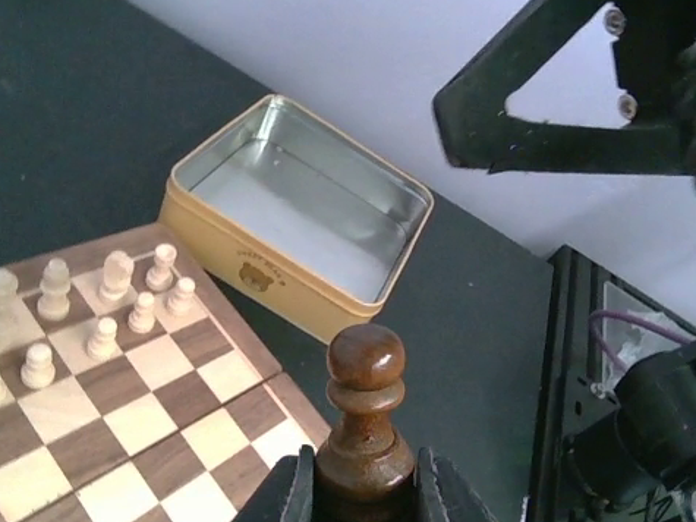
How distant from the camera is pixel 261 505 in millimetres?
71

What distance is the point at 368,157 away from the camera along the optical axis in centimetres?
56.0

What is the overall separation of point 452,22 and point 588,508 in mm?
478

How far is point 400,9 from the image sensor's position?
0.615 m

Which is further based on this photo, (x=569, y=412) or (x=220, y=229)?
(x=569, y=412)

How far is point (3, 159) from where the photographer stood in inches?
17.09

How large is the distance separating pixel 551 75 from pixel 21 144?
0.495 metres

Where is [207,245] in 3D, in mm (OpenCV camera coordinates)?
(-103, -11, 426)

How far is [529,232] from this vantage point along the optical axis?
0.710 meters

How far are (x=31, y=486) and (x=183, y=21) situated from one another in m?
0.585

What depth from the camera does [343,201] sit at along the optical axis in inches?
22.46

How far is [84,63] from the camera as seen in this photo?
0.549 metres

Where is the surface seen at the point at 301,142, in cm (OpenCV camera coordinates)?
(-4.5, -11.4, 57.0)

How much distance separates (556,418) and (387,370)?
0.462m

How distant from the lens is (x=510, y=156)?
0.378 feet

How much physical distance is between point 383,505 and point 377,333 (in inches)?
0.97

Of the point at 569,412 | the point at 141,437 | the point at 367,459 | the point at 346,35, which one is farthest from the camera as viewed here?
the point at 346,35

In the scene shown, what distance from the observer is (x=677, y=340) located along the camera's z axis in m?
0.598

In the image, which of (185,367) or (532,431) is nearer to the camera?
(185,367)

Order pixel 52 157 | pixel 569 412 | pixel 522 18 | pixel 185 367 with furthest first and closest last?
pixel 569 412
pixel 52 157
pixel 185 367
pixel 522 18

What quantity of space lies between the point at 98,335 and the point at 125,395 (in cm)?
3.7

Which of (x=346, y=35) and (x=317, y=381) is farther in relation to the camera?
(x=346, y=35)

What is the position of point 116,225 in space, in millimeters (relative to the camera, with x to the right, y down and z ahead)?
(-173, -26, 437)
